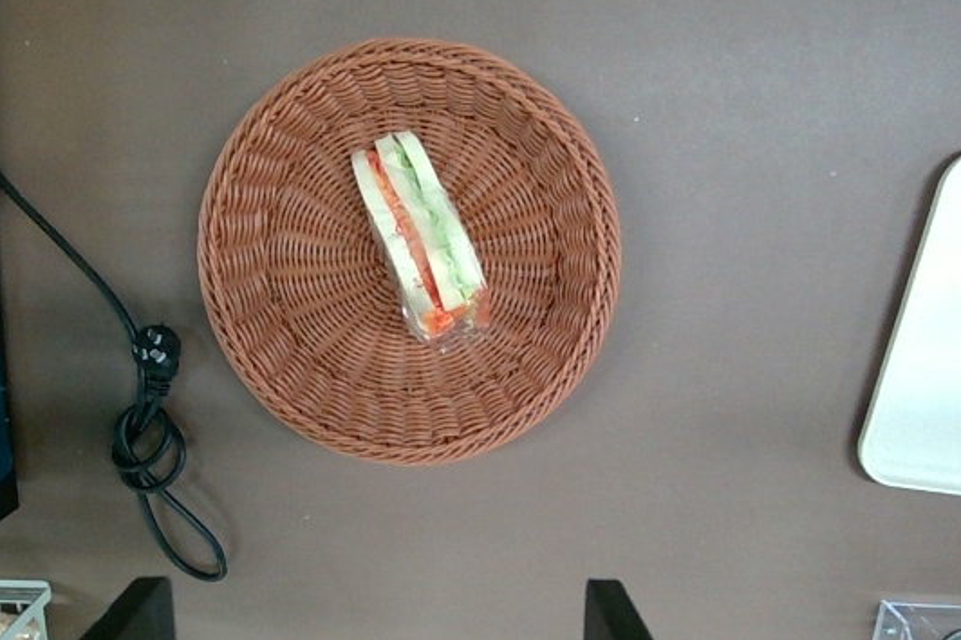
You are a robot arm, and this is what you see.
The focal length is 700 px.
Specify the displacement of the fingertips to the sandwich, resolved along the gripper's left-right, up-down and forward-back axes. 0.3cm right, 8.2cm up and 29.5cm forward from the fingertips.
How much approach distance remains between the fingertips and the round reddish-brown wicker basket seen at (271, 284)? Estimated 38.7cm.
What lateral and vertical jog brings the TCP onto the line toward the round reddish-brown wicker basket? 11.2cm left and 5.1cm up, roughly.
